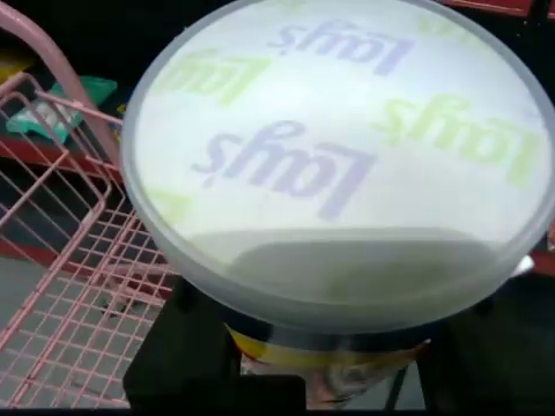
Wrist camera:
The scene depth at the surface at column 15, row 259 is 107.4 cm.
Straight-line distance, the surface at column 6, row 266 to the surface at column 53, row 87: 54.9 cm.
Looking through the camera, the surface at column 6, row 266 is about 106.2 cm away.
Between the surface at column 53, row 87 and the surface at column 523, row 291, the one closer to the camera is the surface at column 53, row 87.
The surface at column 547, row 340 appears at a camera distance of 93.3 cm.
